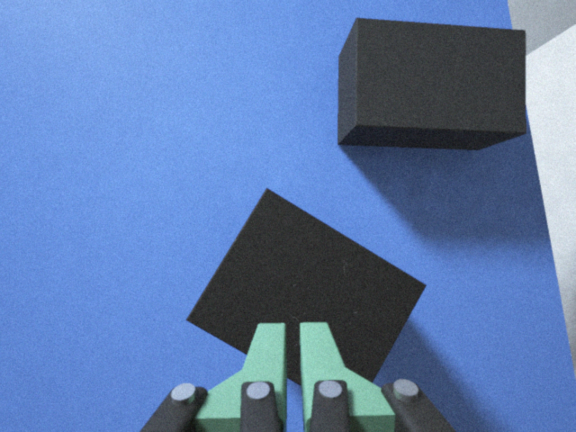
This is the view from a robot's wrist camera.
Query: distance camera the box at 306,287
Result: Around 15.2 centimetres.
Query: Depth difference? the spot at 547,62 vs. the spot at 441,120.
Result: Around 33.2 centimetres.
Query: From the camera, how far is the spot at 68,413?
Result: Around 22.8 centimetres.
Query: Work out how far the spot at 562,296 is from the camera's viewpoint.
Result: Around 58.4 centimetres.
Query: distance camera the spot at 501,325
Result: Around 25.8 centimetres.
